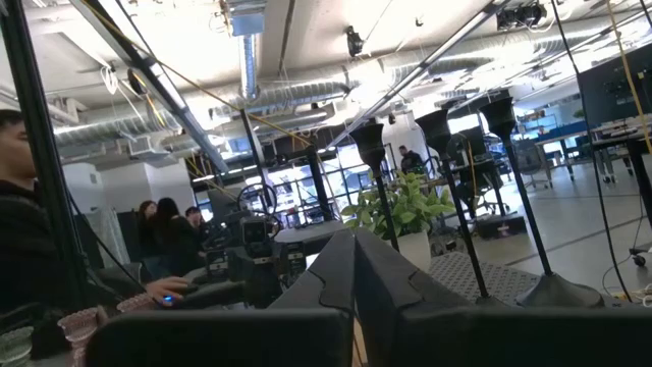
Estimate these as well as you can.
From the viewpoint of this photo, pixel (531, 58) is 484 cm away.
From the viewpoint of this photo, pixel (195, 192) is 495 cm away.
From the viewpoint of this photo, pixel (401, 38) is 417 cm away.
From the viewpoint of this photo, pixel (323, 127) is 534 cm away.
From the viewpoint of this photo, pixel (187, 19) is 286 cm away.
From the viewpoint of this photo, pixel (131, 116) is 390 cm away.
